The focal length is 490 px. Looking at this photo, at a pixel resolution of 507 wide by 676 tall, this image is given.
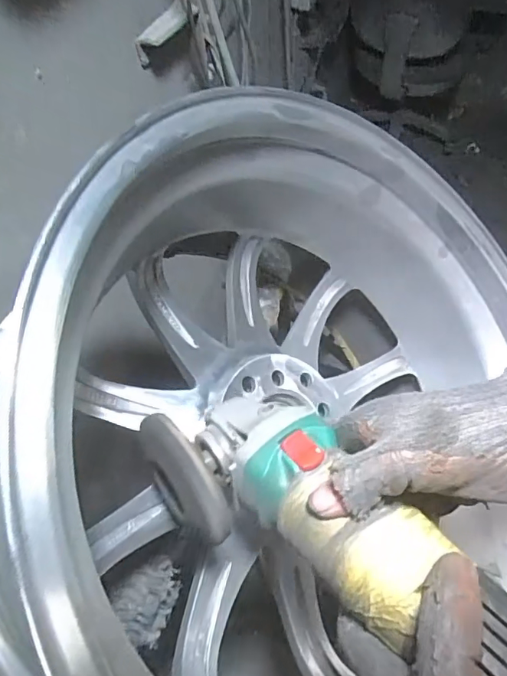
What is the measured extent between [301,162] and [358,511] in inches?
11.40

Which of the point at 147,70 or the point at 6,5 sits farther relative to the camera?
the point at 147,70

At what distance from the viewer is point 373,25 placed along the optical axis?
1451 mm

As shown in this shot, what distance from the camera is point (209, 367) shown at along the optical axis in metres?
0.446

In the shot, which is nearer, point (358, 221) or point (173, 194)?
point (173, 194)

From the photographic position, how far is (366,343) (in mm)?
607

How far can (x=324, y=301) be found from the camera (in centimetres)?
54.8

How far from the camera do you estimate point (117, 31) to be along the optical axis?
0.559m

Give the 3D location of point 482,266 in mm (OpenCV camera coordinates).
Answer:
(240, -75, 484)

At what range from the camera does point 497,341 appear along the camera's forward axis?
1.653 ft

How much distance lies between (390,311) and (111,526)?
354mm

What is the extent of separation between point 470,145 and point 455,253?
1578 mm

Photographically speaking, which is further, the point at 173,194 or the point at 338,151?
the point at 338,151

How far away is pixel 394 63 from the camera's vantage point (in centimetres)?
159.1

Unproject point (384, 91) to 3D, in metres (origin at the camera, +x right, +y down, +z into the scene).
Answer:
(0.472, -0.891, 1.654)

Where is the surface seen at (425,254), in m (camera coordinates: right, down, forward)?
(0.185, -0.090, 0.500)

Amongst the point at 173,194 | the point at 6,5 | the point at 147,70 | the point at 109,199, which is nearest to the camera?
the point at 109,199

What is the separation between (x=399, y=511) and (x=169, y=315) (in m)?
0.259

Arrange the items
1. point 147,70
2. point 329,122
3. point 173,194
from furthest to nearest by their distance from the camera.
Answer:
point 147,70 → point 329,122 → point 173,194

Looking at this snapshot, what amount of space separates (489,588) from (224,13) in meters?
0.795

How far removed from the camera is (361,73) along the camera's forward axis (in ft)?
5.148

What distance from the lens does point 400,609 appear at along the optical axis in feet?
0.846
